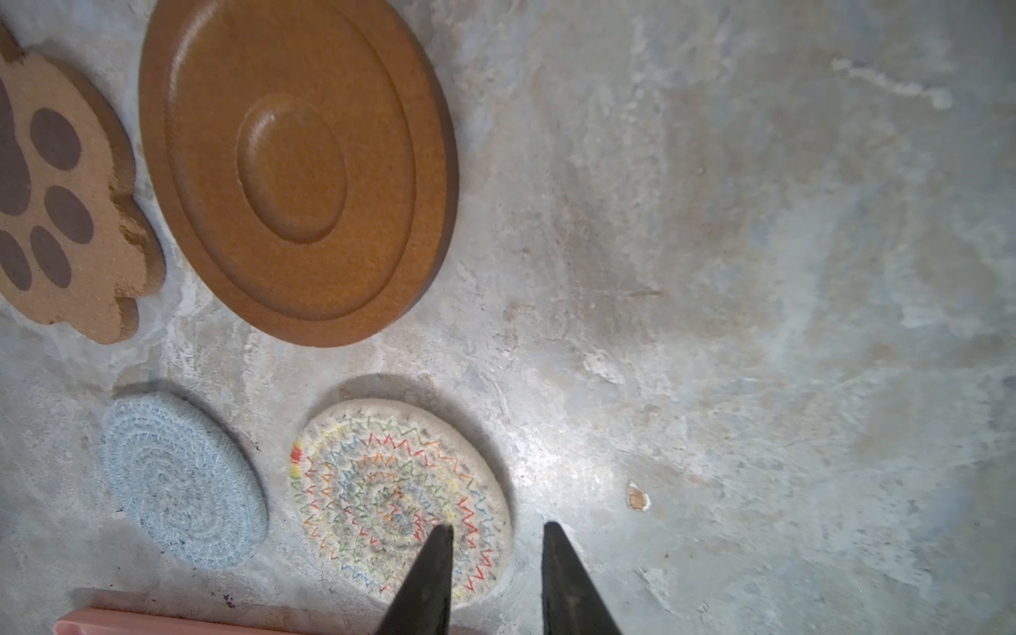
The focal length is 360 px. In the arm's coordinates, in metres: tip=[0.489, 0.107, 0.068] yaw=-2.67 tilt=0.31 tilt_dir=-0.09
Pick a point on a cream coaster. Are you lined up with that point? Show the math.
Cream coaster: at (386, 484)
Going straight down, the gripper lands at: (517, 443)
Error right in the picture ≈ -0.056 m
Error up in the picture ≈ -0.023 m
Picture right, in the arm's axes = (cos(yaw), sin(yaw)) = (cos(-2.67), sin(-2.67)) = (-0.891, -0.454)
Picture up, in the arm's axes = (-sin(yaw), cos(yaw)) = (0.454, -0.891)
Move = error right × picture right + error up × picture up = -0.056 × (-0.891, -0.454) + (-0.023) × (0.454, -0.891) = (0.039, 0.046) m
Target = tip + move = (0.489, 0.107) + (0.039, 0.046) = (0.528, 0.153) m
Length of the move = √(0.039² + 0.046²) = 0.060 m
Lined up (within 0.02 m)? 0.060 ≥ 0.02, so no
